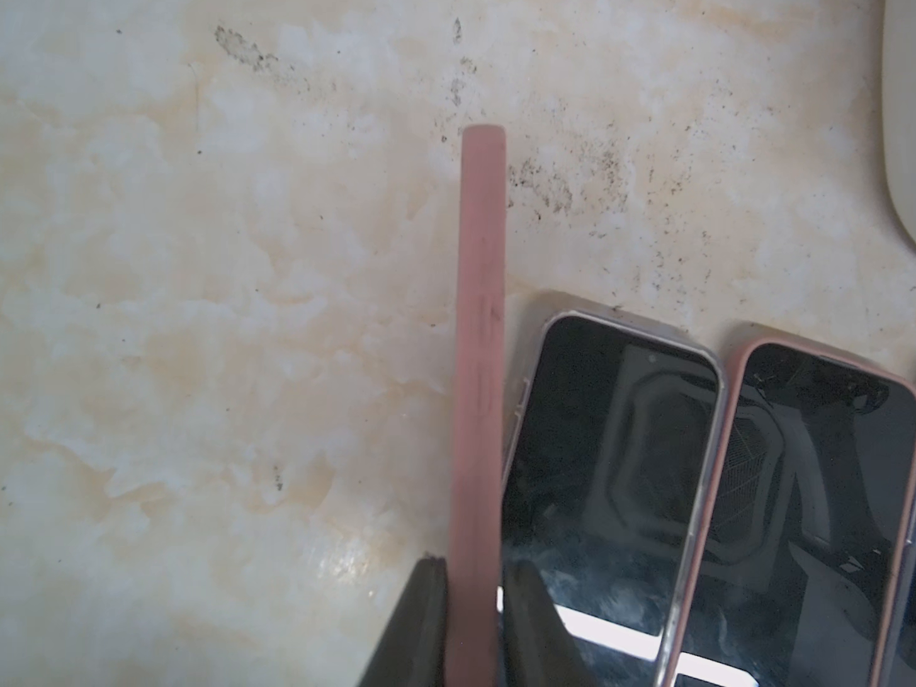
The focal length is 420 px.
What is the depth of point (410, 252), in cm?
16.9
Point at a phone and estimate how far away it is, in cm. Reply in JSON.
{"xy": [794, 599], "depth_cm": 15.4}
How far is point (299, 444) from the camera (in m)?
0.161
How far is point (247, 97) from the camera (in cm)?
17.3
